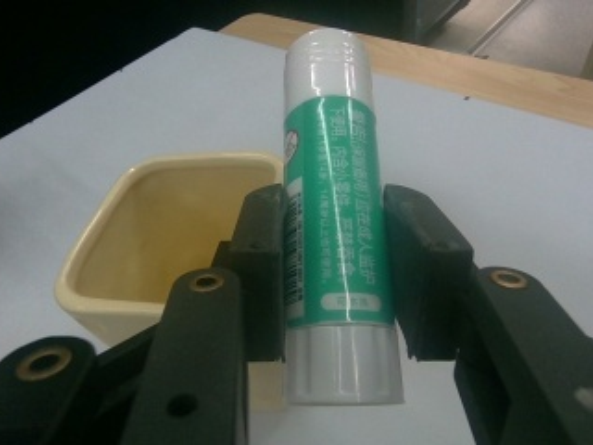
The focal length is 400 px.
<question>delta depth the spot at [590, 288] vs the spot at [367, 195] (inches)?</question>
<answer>Around 4.9 in</answer>
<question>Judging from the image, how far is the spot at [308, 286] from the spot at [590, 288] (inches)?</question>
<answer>Around 8.3 in</answer>
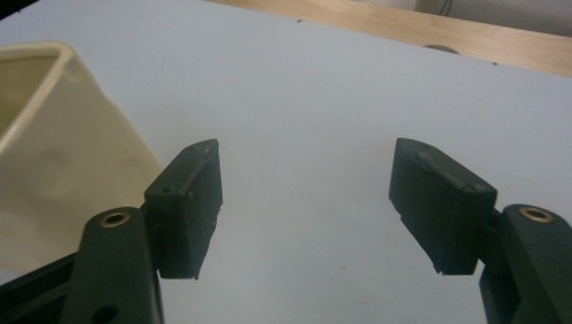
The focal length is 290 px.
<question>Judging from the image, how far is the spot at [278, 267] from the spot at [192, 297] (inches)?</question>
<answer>Around 2.1 in</answer>
